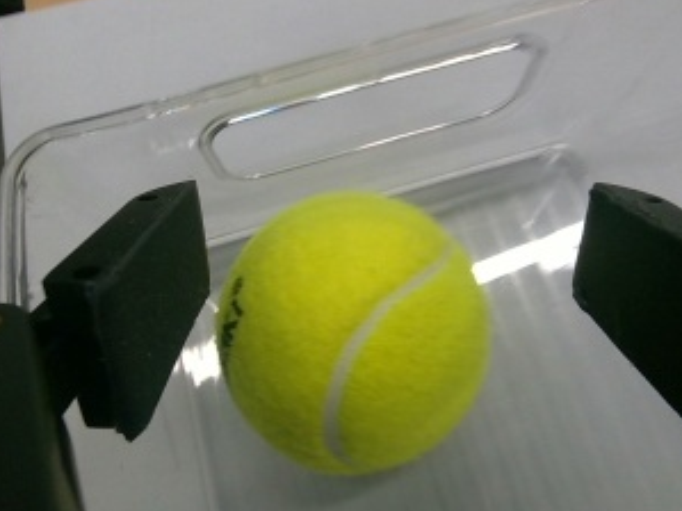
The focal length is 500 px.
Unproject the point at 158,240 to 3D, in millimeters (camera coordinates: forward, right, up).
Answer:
(85, -31, 3)

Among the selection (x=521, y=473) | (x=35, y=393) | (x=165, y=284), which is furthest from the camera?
(x=521, y=473)

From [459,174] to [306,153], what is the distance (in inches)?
2.18

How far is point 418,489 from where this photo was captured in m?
0.143

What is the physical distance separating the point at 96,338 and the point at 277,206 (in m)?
0.109

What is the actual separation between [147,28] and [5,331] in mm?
184

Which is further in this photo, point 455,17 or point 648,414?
point 455,17

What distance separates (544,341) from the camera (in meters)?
0.154

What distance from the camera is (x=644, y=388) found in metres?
0.147

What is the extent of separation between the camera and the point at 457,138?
0.179 metres

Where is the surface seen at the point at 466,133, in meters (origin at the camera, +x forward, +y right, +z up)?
(0.179, 0.046, 0.045)

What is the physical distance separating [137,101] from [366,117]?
0.092m

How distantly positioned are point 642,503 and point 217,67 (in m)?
0.211

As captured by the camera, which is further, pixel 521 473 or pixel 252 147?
pixel 252 147

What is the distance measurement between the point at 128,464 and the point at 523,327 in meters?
0.129

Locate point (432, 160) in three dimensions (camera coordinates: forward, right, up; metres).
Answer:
(0.176, 0.033, 0.034)

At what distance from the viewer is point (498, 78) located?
0.186 metres

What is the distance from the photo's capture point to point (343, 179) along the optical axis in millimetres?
176

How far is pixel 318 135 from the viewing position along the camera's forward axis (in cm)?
18.3

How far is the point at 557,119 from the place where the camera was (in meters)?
0.178

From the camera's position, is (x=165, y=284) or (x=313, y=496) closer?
(x=165, y=284)

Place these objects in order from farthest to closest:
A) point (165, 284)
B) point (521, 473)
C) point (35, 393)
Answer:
1. point (521, 473)
2. point (165, 284)
3. point (35, 393)

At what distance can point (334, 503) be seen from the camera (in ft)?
0.471
